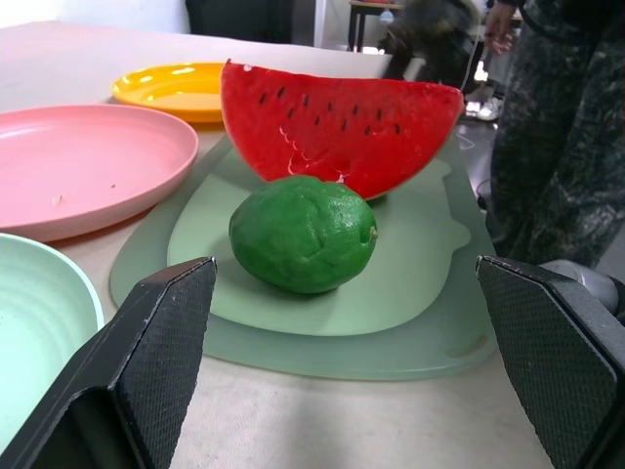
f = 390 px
Query: Camera-to-spot at pixel 156,312 range? (Unit: centimetres)
Result: 6.8 centimetres
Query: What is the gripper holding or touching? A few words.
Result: Nothing; its jaws are open.
Query: How distant is the person @ 552,127 from the spot at pixel 334,234? (Unit: centimetres)
Result: 91.5 centimetres
Query: camera to the person @ 552,127 distance pls
(Unit: centimetres)
Result: 85.7 centimetres
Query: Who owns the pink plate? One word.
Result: Unknown
Query: Estimate the distance that separates the spot at pixel 440,139 and the green fruit @ 304,234. (Unit: centimetres)
Result: 12.3 centimetres
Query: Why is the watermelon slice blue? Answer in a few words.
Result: It isn't blue; it's red.
